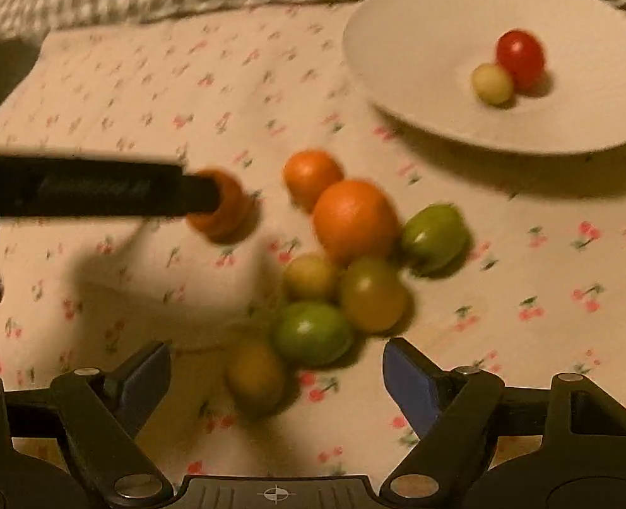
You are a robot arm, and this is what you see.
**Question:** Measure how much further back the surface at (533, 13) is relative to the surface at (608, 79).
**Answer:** 47 millimeters

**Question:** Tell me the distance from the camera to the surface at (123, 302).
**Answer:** 241 millimeters

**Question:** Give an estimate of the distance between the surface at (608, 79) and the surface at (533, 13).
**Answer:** 85 millimeters

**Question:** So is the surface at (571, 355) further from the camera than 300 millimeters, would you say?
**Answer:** no

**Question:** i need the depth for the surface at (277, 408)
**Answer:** 193 millimeters

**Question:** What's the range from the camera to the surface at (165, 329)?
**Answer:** 225 millimeters

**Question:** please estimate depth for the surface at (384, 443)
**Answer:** 177 millimeters

